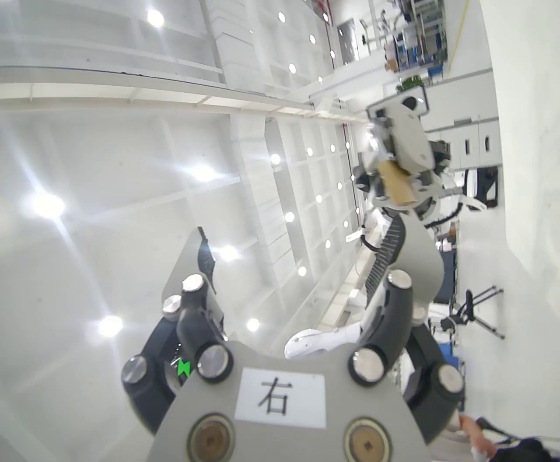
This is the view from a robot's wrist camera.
1. I'm wondering how far the surface at column 283, row 196 is from the surface at column 78, row 221. Reply in plain English.
The distance separating the surface at column 78, row 221 and the surface at column 283, row 196 is roughly 364 cm.
2. I'm wondering how far the surface at column 323, row 212 is from the surface at column 85, row 43. Reply in plain English.
The distance separating the surface at column 85, row 43 and the surface at column 323, row 212 is roughly 562 cm.
3. I'm wondering how far the surface at column 60, row 313 is from the surface at column 292, row 82. Reply in plain English.
The distance separating the surface at column 292, row 82 and the surface at column 60, row 313 is roughly 604 cm.
4. Along the viewing direction, how far away is the surface at column 78, row 221? Reply in plain English.
The range from the camera to the surface at column 78, row 221 is 226 cm.
5. Is the surface at column 292, row 82 more distant from the camera than 1000 cm? Reply YES or NO.
NO
6. Say how much deeper the surface at column 323, row 212 sits than the surface at column 453, row 404. Reply in plain English.
Compared with the surface at column 453, row 404, the surface at column 323, row 212 is farther from the lens by 602 cm.
7. Next: depth of the surface at column 283, row 196 minus depth of the surface at column 85, row 43. Reply in plain English.
From the camera, the surface at column 283, row 196 is more distant than the surface at column 85, row 43 by 268 cm.
8. Find the depth of the surface at column 60, row 313. Reply in plain English.
The distance between the lens and the surface at column 60, row 313 is 209 cm.
